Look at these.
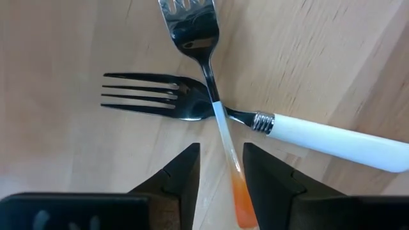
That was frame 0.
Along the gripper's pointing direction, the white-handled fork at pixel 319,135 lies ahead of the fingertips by 0.7 cm.
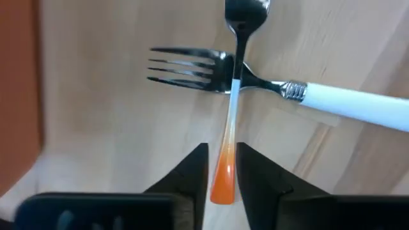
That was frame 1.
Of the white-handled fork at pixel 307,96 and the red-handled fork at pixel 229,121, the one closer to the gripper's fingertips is the red-handled fork.
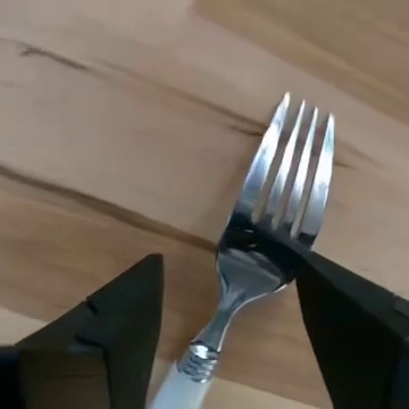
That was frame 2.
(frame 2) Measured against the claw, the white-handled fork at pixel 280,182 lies right.
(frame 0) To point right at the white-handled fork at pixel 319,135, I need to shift 5.3 cm to the right and 0.7 cm up.
